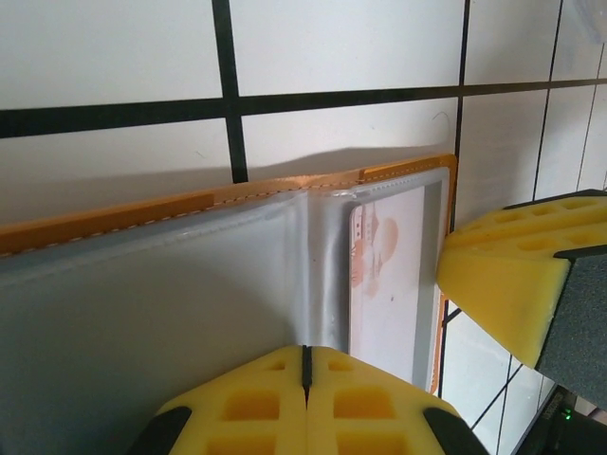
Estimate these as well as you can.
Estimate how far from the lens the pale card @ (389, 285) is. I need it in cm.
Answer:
11.2 cm
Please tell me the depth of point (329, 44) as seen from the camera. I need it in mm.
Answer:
92 mm
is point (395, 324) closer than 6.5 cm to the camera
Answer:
no
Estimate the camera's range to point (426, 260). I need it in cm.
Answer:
12.8 cm
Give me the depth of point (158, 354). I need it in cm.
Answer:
6.8 cm
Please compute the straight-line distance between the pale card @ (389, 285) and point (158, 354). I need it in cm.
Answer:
6.8 cm
